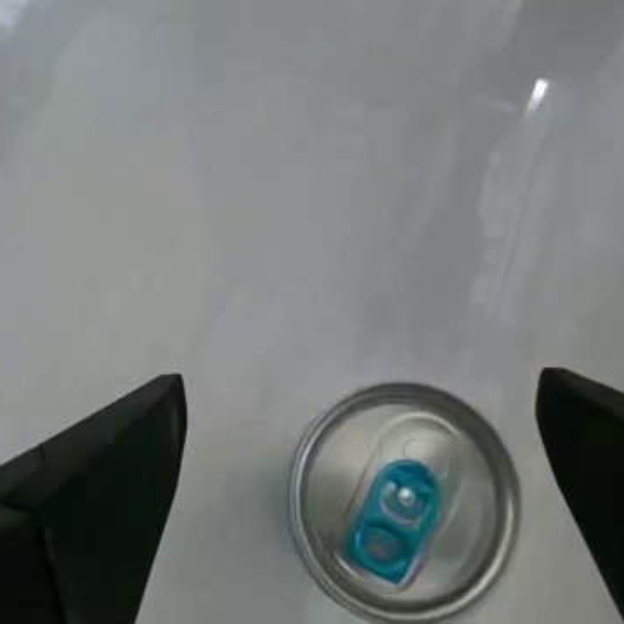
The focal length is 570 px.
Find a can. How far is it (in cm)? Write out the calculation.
Location: (403, 479)
Opposite edges: (290, 502), (519, 502)
Apparent size = 519 - 290 = 229 px
True size: about 5.3 cm
Distance from the camera = focal length * true size / apparent size = 570 * 5.3 / 229 = 13.2 cm
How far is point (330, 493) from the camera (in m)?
0.125
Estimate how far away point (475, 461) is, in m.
0.133
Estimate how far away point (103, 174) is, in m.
0.300
